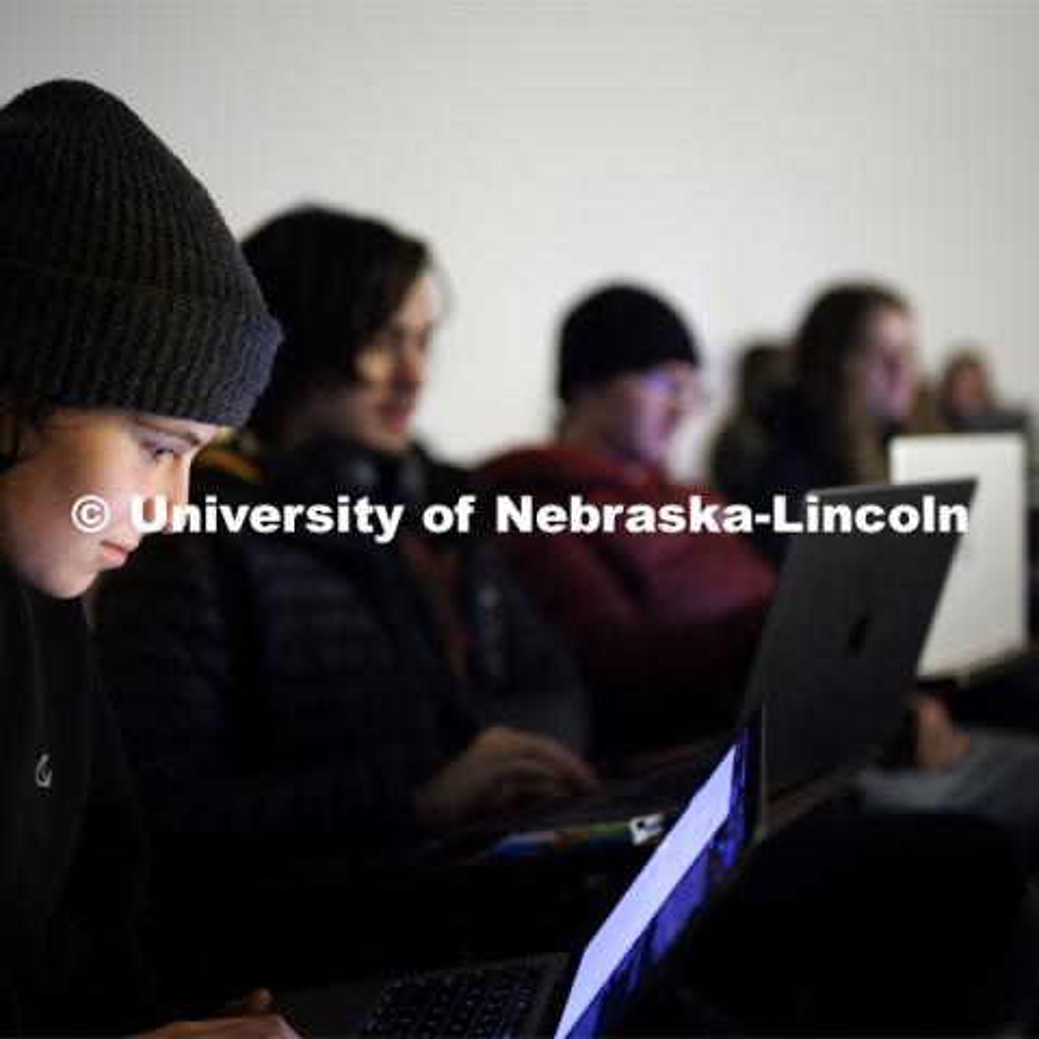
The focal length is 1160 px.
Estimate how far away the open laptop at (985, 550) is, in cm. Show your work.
Edge pixels: (953, 435), (967, 676)
Physical span: about 28.5 cm
Span in the image = sqrt((967 - 953)^2 + (676 - 435)^2) = 241 px
Depth = focal length * physical span / span in the image = 1160 * 28.5 / 241 = 137.2 cm
